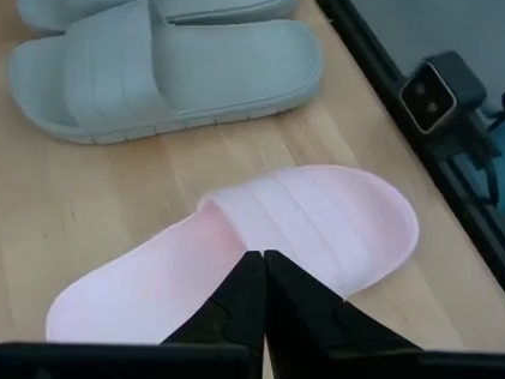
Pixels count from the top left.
[request] Listing the pink foam and the grey-green slide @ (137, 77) by position from left to right, someone accidentally reversed the order. Which ended up first, the grey-green slide or the pink foam?
[reply] The pink foam.
[request] Suppose the pink foam was accidentally set down in the grey-green slide's spot. To return it, should it go left or right in this view?
[reply] Right.
